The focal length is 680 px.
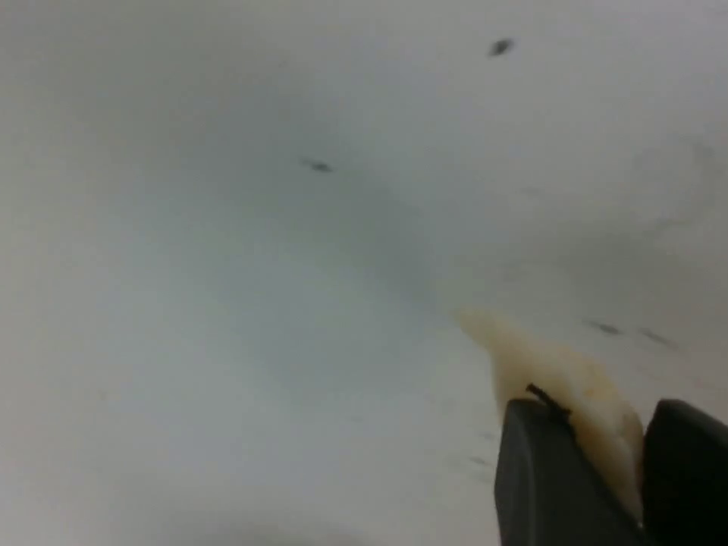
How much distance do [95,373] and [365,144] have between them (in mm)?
80

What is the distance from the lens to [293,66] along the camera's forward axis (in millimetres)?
157

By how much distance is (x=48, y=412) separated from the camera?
0.15m

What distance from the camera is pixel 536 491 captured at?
90mm

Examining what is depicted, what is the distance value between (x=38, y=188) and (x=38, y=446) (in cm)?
5.7

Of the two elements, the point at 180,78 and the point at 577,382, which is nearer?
the point at 577,382

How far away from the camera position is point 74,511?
0.15 m

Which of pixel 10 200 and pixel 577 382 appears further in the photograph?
pixel 10 200

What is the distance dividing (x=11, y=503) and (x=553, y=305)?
0.13 meters

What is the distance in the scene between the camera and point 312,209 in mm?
156

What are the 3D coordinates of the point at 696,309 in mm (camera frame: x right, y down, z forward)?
(77, 9, 164)

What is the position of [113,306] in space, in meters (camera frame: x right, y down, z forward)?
(-0.056, 0.008, 0.151)

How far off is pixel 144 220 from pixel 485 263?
0.08 m

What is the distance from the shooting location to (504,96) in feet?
0.53

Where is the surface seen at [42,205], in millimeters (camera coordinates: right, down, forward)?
(-72, -15, 150)

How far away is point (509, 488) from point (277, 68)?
10.3cm

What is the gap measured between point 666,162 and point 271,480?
0.12m

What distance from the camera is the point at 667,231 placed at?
0.16 meters

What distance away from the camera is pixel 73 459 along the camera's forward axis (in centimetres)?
14.9

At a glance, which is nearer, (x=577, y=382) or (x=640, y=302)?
(x=577, y=382)

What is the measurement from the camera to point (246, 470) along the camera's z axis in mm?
153
